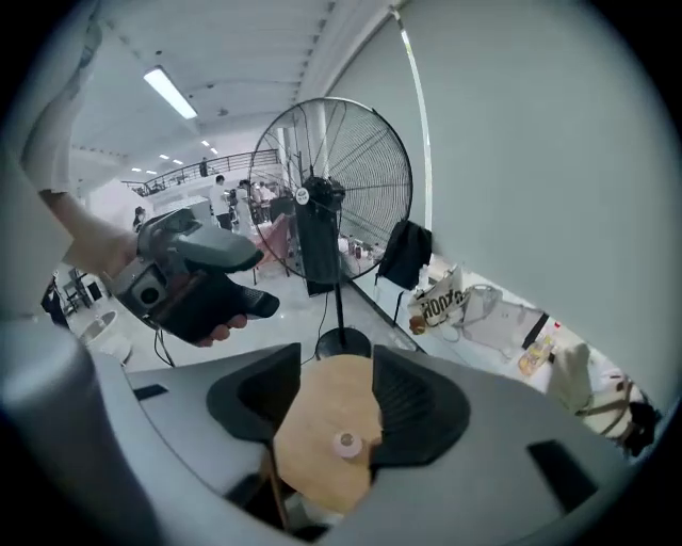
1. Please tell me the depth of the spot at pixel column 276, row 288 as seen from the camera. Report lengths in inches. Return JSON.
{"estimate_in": 84.9}
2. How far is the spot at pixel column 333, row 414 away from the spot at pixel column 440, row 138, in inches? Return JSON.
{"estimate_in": 55.6}
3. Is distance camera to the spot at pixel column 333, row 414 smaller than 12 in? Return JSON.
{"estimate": false}
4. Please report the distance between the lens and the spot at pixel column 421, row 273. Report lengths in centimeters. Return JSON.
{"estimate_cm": 104.2}
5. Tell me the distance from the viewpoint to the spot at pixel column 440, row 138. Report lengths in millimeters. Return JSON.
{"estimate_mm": 705}
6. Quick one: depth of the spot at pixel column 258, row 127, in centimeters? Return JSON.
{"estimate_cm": 230.0}
